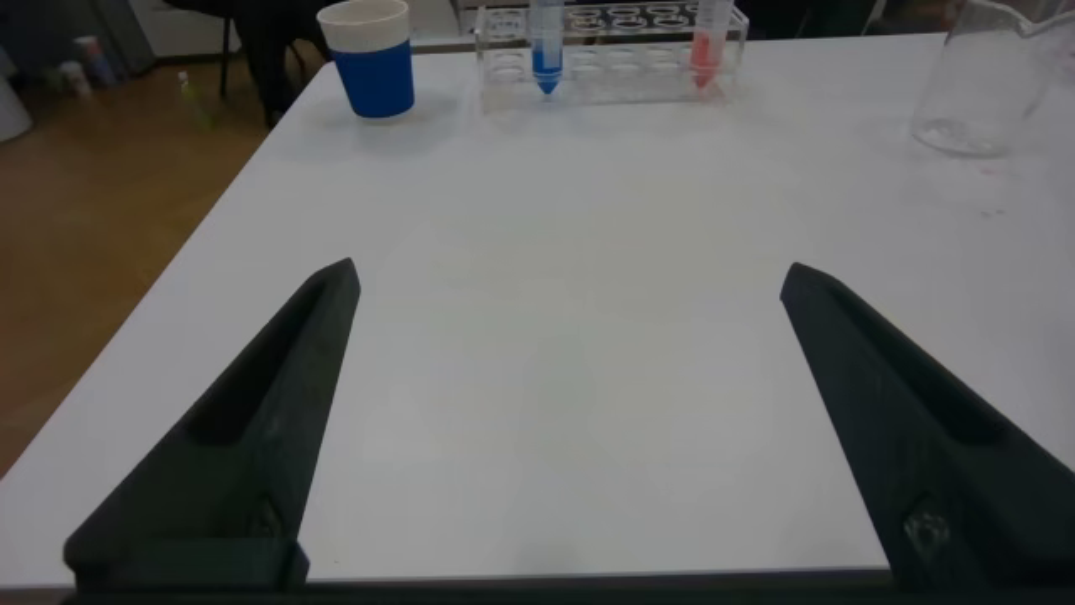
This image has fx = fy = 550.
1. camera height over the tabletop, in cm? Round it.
22 cm
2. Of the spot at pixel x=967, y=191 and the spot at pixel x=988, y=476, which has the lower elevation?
The spot at pixel x=967, y=191
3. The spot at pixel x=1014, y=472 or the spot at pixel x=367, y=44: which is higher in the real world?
The spot at pixel x=1014, y=472
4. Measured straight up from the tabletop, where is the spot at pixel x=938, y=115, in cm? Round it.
3 cm
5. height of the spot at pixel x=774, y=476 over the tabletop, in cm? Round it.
0 cm
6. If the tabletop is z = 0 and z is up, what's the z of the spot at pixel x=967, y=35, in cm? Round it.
8 cm
